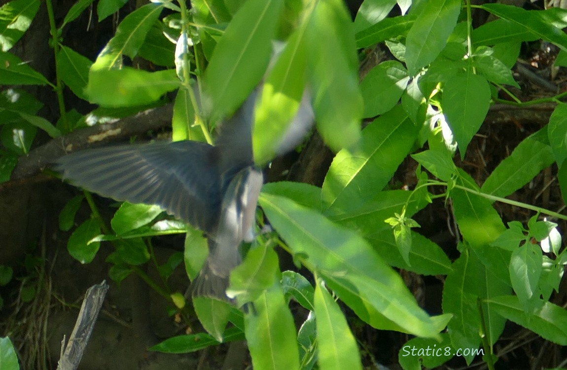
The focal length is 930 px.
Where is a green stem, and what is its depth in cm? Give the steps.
Location: (113, 242)
Edges: (83, 190), (170, 300)
Span in pixels = √((170 - 83)² + (300 - 190)²) = 140 px
True span ≈ 9.0 cm
Distance from the camera = focal length · true span / span in pixels = 930 · 9.0 / 140 = 59.8 cm
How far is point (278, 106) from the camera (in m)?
0.26
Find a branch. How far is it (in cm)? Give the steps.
Location: (90, 139)
Edges: (4, 184), (172, 109)
Span in pixels = √((172 - 4)² + (184 - 109)²) = 184 px
True span ≈ 10.8 cm
Distance from the camera = focal length · true span / span in pixels = 930 · 10.8 / 184 = 54.6 cm
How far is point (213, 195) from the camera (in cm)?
37.9
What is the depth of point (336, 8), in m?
0.27
